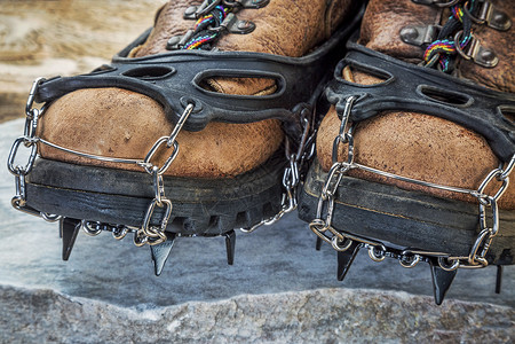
Tell me the distance between the black rubber strap at (205, 65) and the boot sole at (139, 193).
A: 7.6 centimetres
B: 13.7 centimetres
A
Estimate the physical length of the metal spike at (441, 281) from the picture.
A: 1.9 centimetres
B: 5.5 centimetres
C: 3.3 centimetres
A
what depth is the black rubber strap at (205, 65) at
A: 48.1 centimetres
B: 79.1 centimetres
C: 29.2 centimetres
A
